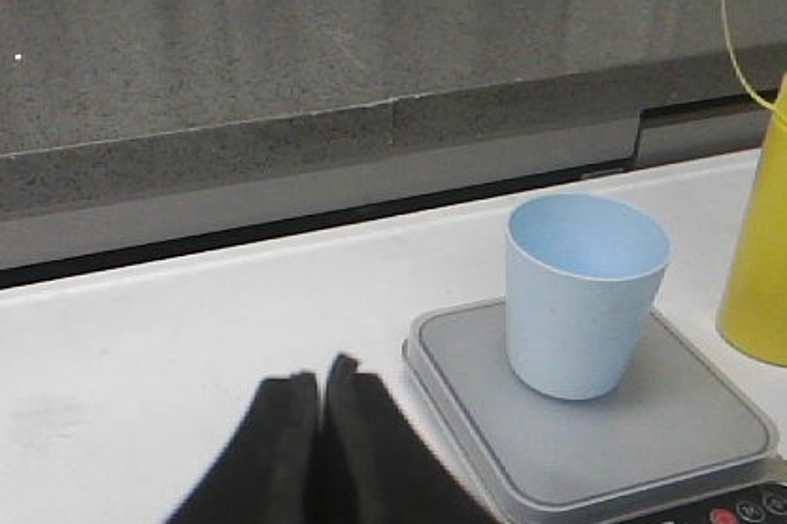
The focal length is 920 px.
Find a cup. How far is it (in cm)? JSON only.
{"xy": [587, 255], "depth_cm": 46.7}
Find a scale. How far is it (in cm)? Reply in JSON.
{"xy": [653, 491], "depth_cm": 41.7}
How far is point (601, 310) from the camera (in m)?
0.41
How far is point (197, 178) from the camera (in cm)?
60.1
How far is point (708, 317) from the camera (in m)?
0.57
